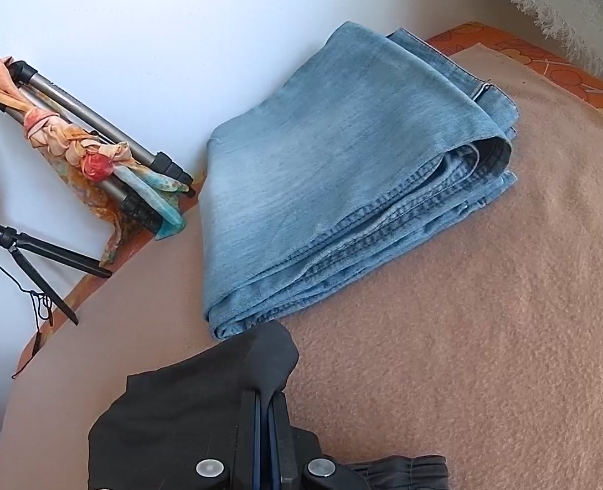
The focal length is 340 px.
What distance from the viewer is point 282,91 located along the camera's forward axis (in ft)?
1.138

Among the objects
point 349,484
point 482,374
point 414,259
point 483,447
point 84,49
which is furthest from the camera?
point 84,49

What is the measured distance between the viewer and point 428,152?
0.550 ft

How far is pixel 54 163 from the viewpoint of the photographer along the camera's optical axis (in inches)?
13.74

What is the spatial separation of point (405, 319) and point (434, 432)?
0.063 m

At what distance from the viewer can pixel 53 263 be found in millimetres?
505

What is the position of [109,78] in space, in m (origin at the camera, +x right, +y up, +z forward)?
(-0.221, 0.218, 0.336)

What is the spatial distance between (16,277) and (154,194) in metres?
0.435

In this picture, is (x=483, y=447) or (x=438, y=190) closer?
(x=483, y=447)

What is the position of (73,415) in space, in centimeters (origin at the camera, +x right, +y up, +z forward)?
(-27.0, -19.4, 30.1)

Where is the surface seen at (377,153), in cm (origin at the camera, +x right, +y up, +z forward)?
(4.8, 5.9, 20.7)

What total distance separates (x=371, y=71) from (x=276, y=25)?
0.541ft

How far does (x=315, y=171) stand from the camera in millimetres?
242

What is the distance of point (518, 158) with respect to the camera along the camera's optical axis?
0.634ft

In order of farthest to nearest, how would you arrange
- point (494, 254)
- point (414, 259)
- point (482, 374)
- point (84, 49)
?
point (84, 49)
point (414, 259)
point (494, 254)
point (482, 374)

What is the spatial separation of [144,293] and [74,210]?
0.233 meters

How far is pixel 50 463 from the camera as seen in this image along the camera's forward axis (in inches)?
10.84

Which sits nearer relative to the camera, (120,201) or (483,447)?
(483,447)

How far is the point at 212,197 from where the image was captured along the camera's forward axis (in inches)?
11.24

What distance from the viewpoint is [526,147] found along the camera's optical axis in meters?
0.194

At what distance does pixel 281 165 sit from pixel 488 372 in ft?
0.696

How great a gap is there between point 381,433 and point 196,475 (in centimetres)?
11.1

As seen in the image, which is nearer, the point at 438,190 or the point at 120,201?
the point at 438,190
